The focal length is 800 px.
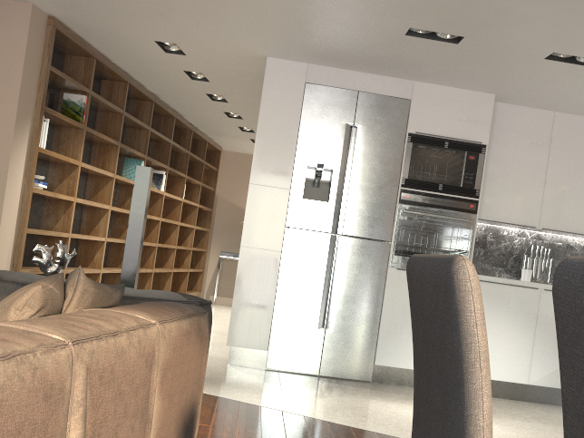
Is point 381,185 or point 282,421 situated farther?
point 381,185

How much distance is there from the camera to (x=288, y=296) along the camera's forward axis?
644 centimetres

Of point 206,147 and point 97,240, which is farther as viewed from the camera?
point 206,147

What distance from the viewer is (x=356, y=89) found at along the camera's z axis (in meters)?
6.53

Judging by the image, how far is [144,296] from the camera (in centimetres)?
339

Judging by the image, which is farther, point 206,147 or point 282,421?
point 206,147

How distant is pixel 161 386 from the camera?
2.64 metres

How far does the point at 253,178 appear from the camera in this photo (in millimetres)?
6462

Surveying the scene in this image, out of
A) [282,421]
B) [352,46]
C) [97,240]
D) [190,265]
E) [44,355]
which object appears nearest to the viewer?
[44,355]

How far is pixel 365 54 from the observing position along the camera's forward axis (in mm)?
5992

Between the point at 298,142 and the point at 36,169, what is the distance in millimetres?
2285

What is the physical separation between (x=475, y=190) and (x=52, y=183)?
3687mm

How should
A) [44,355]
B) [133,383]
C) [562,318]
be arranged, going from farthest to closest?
[133,383] > [44,355] > [562,318]

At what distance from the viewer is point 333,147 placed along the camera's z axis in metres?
6.50

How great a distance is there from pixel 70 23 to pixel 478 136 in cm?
338

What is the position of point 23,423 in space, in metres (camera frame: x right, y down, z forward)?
(-0.55, 0.42, 1.64)

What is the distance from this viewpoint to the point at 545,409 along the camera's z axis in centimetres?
624

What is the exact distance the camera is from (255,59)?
6663 mm

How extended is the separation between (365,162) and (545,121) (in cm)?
168

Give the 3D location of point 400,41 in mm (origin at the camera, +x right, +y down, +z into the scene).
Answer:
(748, -1218, 5505)

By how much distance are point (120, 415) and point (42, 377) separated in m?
0.51

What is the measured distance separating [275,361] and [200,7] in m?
2.78

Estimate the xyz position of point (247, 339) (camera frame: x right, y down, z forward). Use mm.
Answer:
(-359, 971, 6405)
